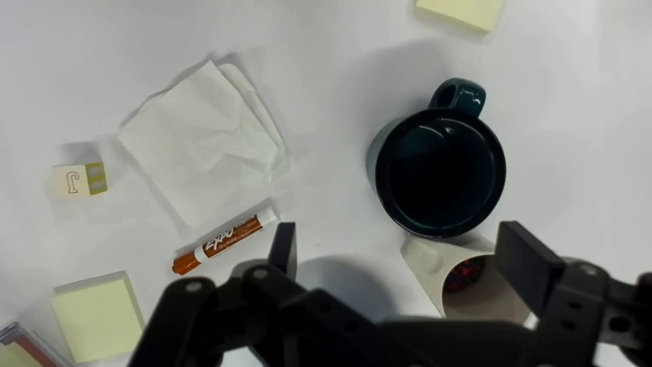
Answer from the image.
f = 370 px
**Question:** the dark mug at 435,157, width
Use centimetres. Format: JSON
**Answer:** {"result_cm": 10.2}

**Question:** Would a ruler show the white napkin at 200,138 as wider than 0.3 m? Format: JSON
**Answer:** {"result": false}

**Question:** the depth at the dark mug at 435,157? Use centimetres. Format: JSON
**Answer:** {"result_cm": 37.8}

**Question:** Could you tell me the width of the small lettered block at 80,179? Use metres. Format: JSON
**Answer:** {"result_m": 0.029}

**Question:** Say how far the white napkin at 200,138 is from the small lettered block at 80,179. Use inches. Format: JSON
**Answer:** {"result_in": 4.5}

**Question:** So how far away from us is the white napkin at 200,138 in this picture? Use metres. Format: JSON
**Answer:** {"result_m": 0.367}

